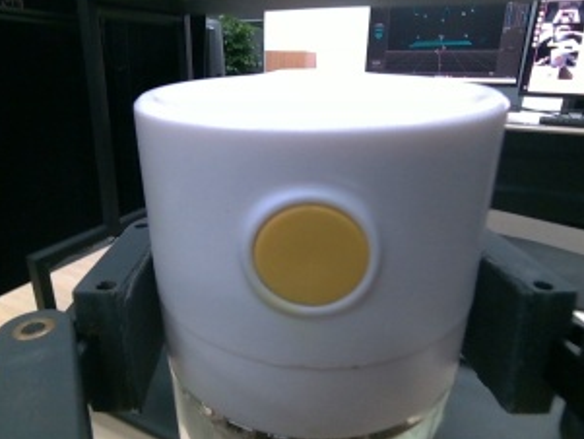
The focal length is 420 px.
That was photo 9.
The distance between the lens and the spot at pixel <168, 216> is 0.065 m.
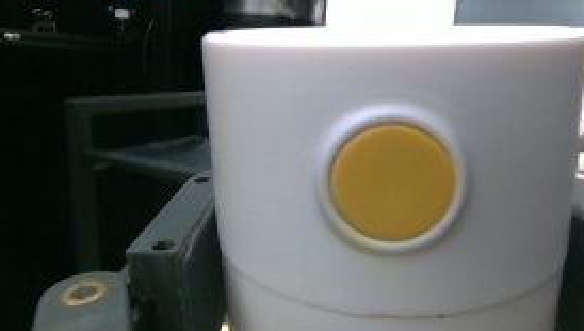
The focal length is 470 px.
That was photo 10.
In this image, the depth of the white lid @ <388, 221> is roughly 0.057 m.
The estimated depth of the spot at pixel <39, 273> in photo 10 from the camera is 1.451 m.
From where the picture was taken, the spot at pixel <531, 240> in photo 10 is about 0.061 m away.
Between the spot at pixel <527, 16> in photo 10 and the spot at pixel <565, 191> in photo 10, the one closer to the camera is the spot at pixel <565, 191> in photo 10.
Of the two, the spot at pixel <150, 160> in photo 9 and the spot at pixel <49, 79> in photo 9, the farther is the spot at pixel <49, 79> in photo 9.
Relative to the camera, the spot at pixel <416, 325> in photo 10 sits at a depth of 0.061 m.
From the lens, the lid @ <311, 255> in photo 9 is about 0.057 m away.
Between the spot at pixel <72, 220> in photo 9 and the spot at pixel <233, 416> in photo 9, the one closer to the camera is the spot at pixel <233, 416> in photo 9.
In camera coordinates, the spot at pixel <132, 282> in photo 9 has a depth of 0.073 m.
